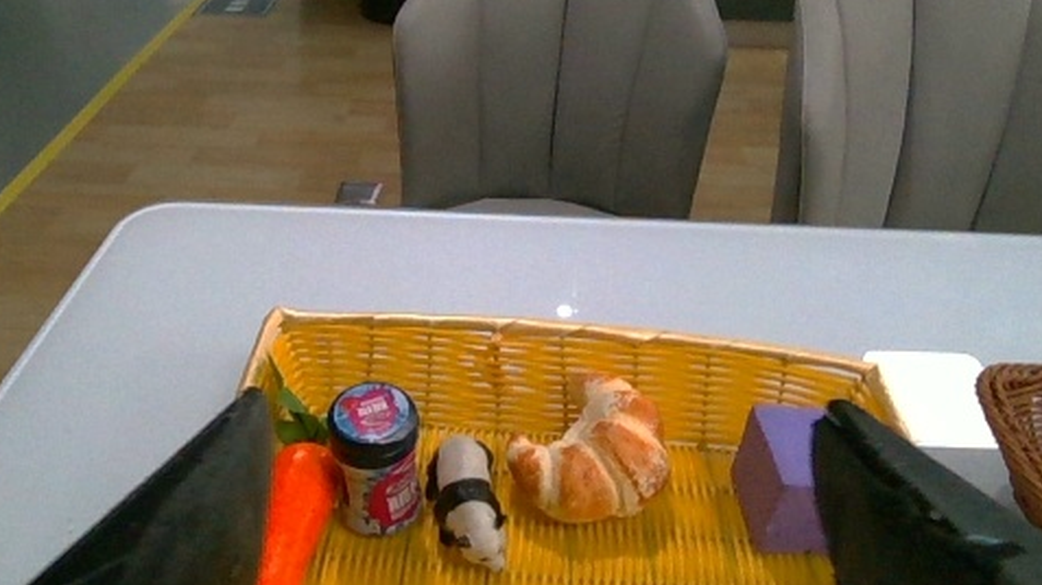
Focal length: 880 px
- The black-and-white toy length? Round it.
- 0.07 meters
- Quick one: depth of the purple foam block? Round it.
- 0.46 meters
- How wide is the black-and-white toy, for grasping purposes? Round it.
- 0.03 meters
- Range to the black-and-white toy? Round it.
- 0.46 meters
